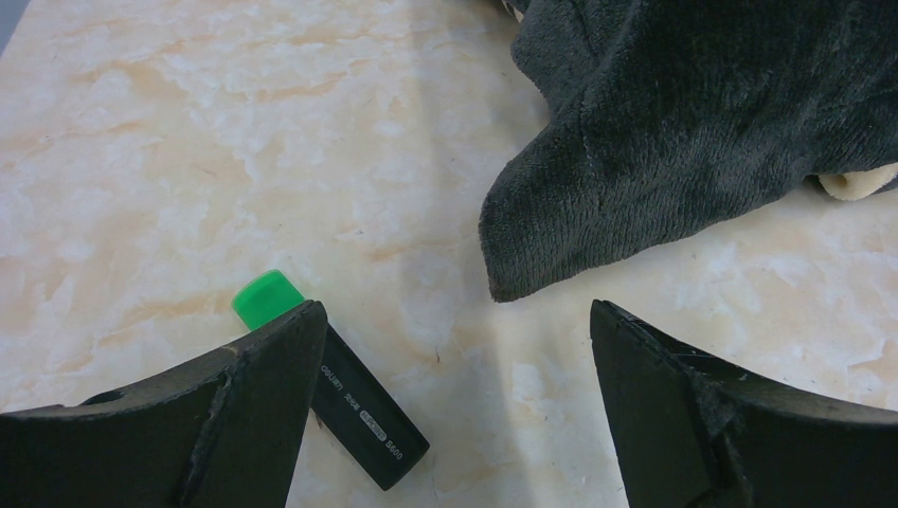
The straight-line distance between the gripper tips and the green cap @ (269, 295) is 10 cm.
